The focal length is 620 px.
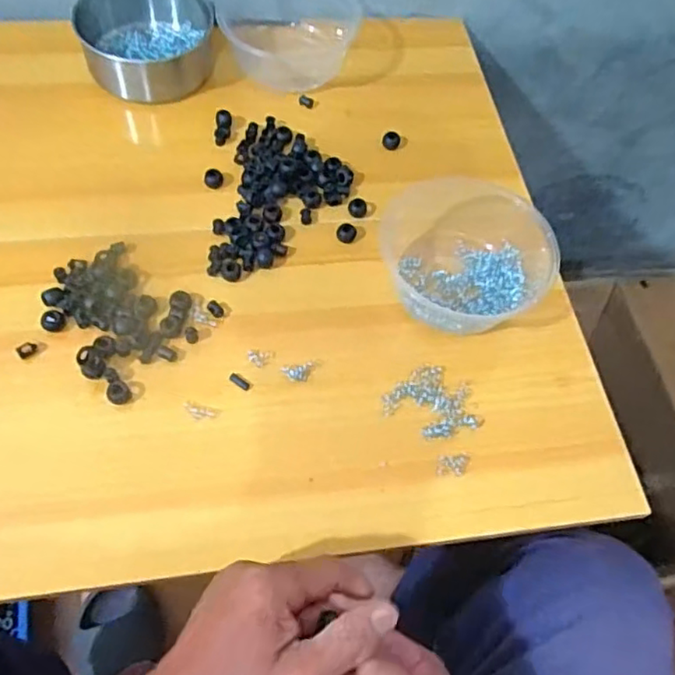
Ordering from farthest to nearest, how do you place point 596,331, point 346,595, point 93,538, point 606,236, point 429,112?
point 606,236 → point 596,331 → point 429,112 → point 93,538 → point 346,595

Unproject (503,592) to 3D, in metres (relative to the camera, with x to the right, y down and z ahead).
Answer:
(0.120, 0.185, 0.437)

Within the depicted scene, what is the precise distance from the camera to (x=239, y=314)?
49.4 centimetres

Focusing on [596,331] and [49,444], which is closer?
[49,444]

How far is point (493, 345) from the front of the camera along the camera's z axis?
0.51 metres

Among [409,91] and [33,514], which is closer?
[33,514]

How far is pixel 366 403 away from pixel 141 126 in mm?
393

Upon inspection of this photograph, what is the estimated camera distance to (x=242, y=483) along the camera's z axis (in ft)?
1.42

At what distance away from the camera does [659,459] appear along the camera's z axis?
85.0 cm

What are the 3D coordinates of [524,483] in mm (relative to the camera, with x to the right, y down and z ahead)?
(137, 108, 449)

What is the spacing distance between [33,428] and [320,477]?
0.21 meters

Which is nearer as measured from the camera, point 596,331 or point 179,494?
point 179,494

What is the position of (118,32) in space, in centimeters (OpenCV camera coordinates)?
(-21.3, -29.6, 61.4)

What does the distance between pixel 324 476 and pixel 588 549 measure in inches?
7.81

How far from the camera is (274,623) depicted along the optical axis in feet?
1.00

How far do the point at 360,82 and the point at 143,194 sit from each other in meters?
0.26

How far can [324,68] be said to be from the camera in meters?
0.65

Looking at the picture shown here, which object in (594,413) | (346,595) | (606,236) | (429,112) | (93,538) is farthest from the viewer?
(606,236)

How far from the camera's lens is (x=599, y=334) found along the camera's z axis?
93.5 cm

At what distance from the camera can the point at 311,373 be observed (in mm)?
476

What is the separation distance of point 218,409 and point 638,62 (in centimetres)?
67.7

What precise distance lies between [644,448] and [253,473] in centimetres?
67.6

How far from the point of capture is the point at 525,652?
39.9 centimetres
